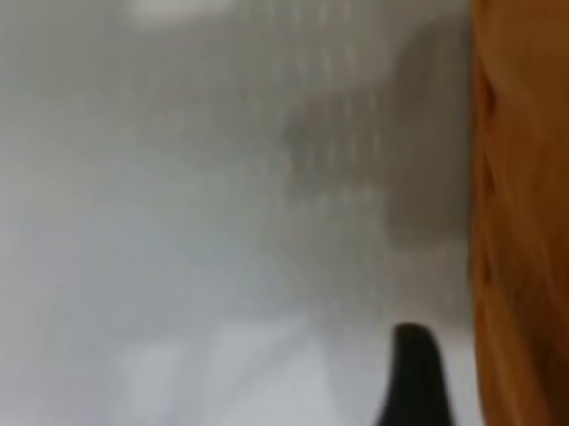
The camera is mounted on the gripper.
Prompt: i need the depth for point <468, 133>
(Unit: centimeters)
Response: 18cm

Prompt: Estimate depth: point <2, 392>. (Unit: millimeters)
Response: 175mm

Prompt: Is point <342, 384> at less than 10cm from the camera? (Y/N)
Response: N

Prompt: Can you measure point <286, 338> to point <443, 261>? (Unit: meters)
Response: 0.05m

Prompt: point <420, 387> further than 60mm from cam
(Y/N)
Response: Y

